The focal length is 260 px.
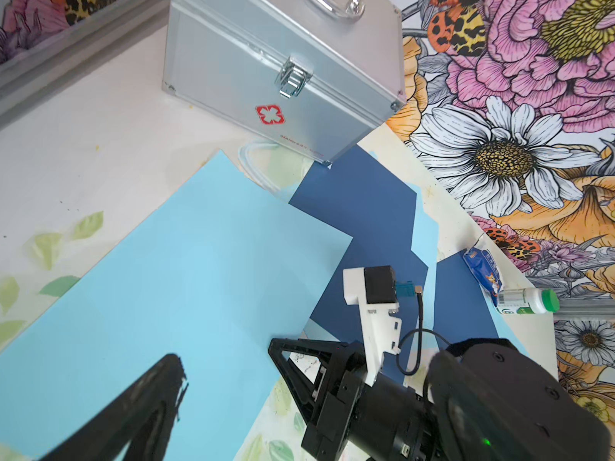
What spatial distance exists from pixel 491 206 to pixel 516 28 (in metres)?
0.357

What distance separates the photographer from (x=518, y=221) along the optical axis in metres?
0.608

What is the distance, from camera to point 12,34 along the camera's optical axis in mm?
252

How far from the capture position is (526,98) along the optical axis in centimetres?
41.4

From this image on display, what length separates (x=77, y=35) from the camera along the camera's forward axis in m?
0.301

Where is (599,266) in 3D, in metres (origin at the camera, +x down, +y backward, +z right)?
(0.080, -0.620, 0.705)

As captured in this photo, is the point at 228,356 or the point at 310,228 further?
the point at 310,228

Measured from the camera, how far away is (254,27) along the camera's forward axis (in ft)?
0.776

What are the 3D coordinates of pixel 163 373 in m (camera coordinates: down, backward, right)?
(0.043, -0.086, -0.047)

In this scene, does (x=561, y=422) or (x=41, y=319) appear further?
(x=41, y=319)

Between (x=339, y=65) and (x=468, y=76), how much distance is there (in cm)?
29.5

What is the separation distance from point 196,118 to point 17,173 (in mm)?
174

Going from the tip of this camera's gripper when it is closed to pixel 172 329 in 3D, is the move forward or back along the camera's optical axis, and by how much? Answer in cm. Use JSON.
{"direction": "forward", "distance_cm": 16.6}

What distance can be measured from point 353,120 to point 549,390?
0.291m

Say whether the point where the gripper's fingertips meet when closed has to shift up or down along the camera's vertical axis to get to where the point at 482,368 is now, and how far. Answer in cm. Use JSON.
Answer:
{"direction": "down", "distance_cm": 3.1}

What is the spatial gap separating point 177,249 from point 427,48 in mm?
470

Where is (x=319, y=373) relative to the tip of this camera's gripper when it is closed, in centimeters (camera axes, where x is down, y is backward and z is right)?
(7.7, -14.9, 1.1)

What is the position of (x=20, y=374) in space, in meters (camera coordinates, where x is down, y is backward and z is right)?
(0.105, -0.206, -0.223)

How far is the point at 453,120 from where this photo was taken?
1.596 ft

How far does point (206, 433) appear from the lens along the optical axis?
257 mm

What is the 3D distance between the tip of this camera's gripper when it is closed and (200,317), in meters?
0.218

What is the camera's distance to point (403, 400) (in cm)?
21.3

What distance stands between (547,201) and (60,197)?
0.795 m

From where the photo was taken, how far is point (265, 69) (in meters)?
0.275

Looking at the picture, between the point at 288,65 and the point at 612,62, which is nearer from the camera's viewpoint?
the point at 288,65

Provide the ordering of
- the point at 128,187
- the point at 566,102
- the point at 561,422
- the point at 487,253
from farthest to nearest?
the point at 487,253
the point at 566,102
the point at 128,187
the point at 561,422

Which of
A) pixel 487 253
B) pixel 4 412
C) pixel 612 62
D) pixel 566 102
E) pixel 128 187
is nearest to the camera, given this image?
pixel 4 412
